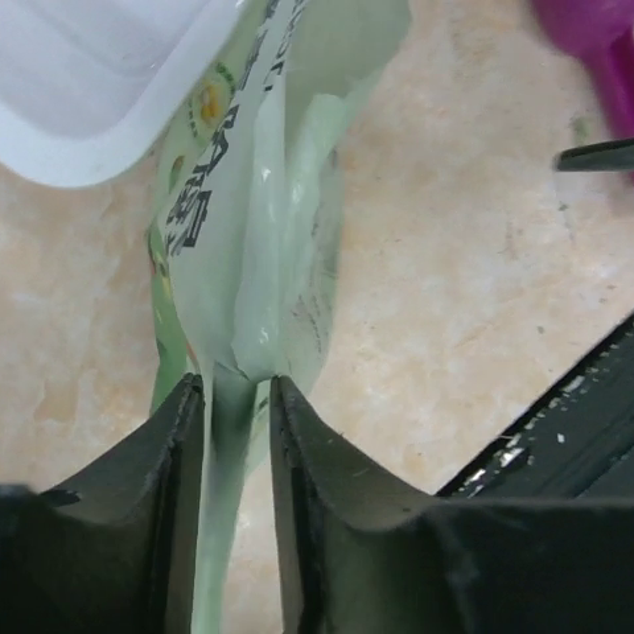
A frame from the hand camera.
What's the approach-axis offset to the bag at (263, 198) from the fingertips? Around 3.3 cm to go.
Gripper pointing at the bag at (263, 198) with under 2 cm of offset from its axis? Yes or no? no
